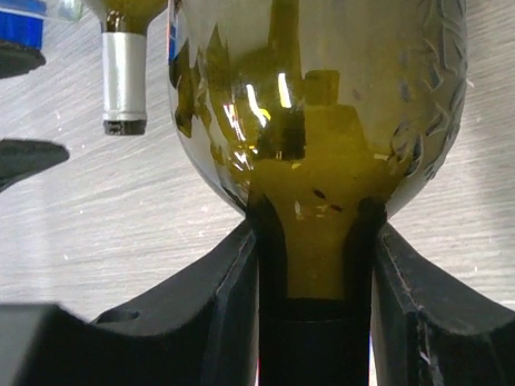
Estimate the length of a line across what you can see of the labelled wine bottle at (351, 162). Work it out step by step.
Physical size: about 6.0 cm
Endpoints: (194, 162), (442, 162)
Size in the image = 442 - 194 = 248 px
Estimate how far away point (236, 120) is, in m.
0.10
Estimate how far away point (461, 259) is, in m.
0.28
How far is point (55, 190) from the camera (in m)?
0.57
